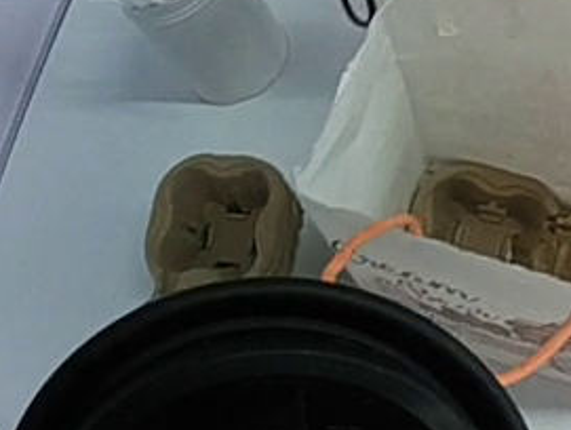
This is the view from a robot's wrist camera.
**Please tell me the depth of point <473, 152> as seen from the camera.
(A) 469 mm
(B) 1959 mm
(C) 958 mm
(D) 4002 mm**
A

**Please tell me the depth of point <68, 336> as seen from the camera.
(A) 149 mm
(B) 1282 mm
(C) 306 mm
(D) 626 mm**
D

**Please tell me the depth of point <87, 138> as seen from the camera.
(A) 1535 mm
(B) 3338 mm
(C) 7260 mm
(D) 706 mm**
D

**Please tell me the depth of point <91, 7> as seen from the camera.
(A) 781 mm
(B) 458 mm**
A

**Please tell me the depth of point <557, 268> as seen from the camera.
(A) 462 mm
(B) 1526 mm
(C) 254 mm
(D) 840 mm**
A

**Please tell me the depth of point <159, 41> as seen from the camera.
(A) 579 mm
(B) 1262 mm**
A

